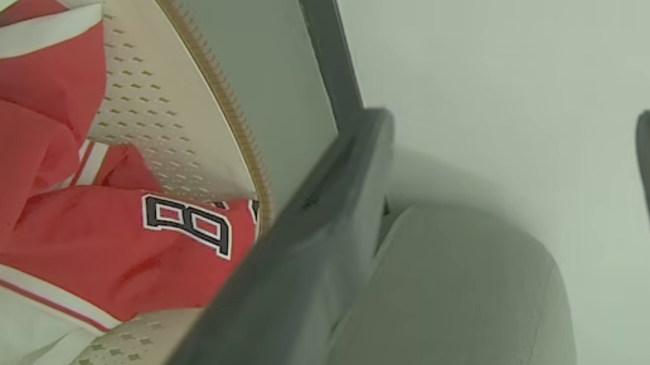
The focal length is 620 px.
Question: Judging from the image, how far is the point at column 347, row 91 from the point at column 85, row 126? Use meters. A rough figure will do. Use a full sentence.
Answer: Between the point at column 347, row 91 and the point at column 85, row 126, the distance is 0.41 meters.

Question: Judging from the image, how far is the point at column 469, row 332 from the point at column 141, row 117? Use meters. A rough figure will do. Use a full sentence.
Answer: Between the point at column 469, row 332 and the point at column 141, row 117, the distance is 0.44 meters.

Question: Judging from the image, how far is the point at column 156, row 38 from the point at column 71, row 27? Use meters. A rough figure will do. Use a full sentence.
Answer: Between the point at column 156, row 38 and the point at column 71, row 27, the distance is 0.05 meters.

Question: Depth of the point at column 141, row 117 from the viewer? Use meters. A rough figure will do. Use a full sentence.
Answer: The distance between the lens and the point at column 141, row 117 is 0.47 meters.

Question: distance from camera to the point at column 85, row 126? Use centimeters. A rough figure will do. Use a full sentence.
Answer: From the viewpoint of this photo, the point at column 85, row 126 is 42 centimeters away.

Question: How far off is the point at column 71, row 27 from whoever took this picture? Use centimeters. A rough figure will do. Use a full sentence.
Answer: The camera is separated from the point at column 71, row 27 by 39 centimeters.

